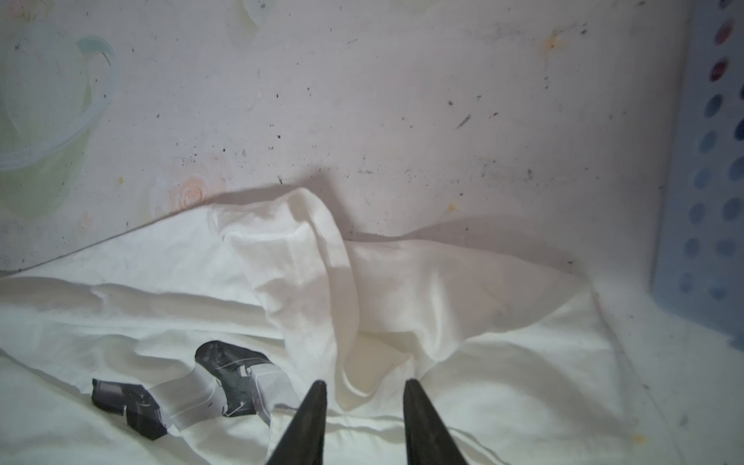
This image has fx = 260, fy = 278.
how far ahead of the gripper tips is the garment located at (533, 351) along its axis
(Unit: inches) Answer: About 1.9 inches along the axis.
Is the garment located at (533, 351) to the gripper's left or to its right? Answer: Right!
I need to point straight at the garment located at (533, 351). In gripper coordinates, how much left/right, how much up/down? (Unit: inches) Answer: The gripper should go 4.0 inches to the right and 1.4 inches down.
